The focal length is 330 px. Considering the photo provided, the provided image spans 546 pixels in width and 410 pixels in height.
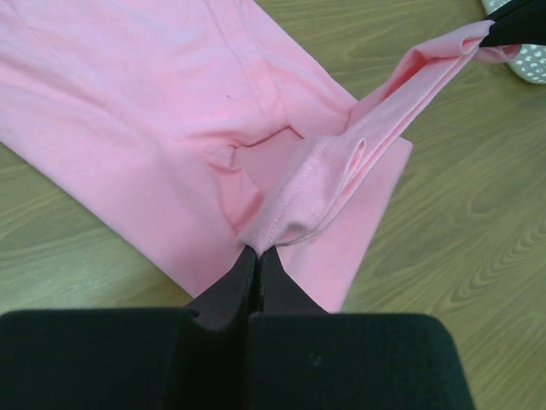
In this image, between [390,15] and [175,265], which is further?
[390,15]

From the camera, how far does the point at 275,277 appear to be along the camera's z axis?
0.102m

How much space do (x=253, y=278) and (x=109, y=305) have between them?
170 millimetres

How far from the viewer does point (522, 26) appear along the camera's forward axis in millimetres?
191

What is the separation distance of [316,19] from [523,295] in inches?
15.43

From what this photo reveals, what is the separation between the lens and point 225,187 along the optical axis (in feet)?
0.894

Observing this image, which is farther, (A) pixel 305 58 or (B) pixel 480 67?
(B) pixel 480 67

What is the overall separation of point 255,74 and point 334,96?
86 millimetres

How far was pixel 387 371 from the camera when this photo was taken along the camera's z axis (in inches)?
1.19

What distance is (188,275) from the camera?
25.1cm

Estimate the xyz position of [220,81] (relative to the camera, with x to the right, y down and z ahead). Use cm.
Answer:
(-4.6, -10.8, 28.0)

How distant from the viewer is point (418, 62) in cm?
19.9

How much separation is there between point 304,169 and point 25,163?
0.202m

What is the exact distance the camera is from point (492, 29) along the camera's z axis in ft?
0.633

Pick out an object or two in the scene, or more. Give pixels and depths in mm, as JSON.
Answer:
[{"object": "t-shirt", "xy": [294, 201], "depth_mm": 142}]

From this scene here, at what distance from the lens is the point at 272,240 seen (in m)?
0.135

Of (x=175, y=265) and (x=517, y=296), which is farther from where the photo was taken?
(x=517, y=296)

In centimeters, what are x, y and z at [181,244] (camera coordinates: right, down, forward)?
(-7.2, 2.7, 25.4)
